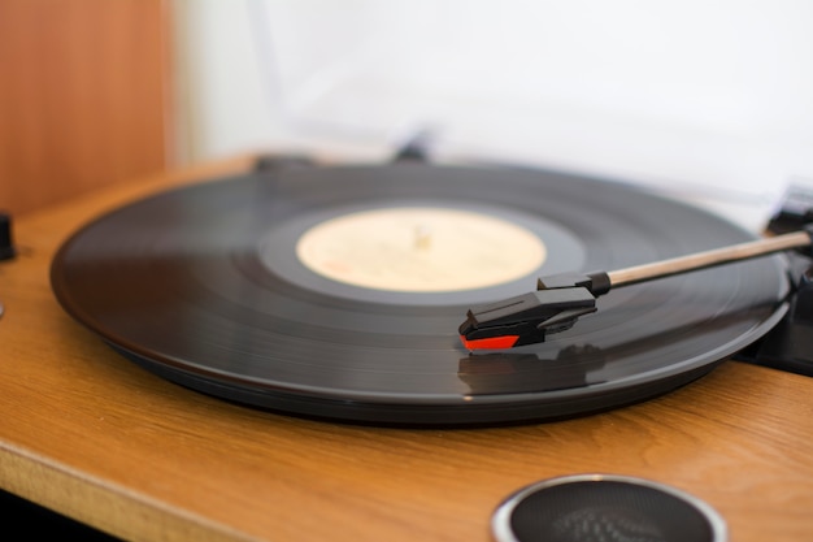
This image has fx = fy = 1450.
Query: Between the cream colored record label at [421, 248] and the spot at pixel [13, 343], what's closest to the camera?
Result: spot at pixel [13, 343]
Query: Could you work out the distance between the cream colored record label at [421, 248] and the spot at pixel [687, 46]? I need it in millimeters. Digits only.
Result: 173
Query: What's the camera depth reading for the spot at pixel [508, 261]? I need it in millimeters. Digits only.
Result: 568
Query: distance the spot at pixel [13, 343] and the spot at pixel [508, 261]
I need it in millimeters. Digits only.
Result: 190
